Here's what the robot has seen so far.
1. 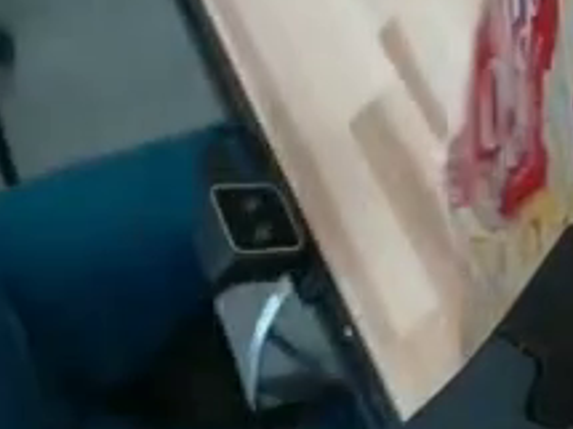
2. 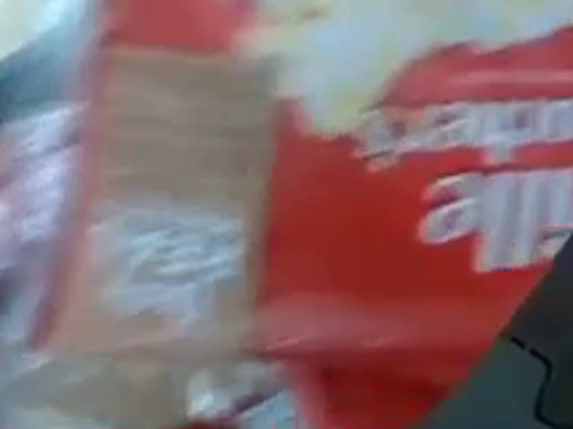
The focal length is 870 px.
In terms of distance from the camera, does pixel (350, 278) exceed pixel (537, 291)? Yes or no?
yes

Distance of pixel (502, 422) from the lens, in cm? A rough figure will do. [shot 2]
6

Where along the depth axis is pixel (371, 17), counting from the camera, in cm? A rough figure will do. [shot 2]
12

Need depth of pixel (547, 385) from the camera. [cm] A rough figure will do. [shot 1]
6

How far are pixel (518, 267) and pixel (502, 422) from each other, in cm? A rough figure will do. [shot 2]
7

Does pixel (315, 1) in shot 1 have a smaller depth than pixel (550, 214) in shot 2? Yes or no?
no

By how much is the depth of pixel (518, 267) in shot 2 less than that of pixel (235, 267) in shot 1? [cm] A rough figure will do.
33

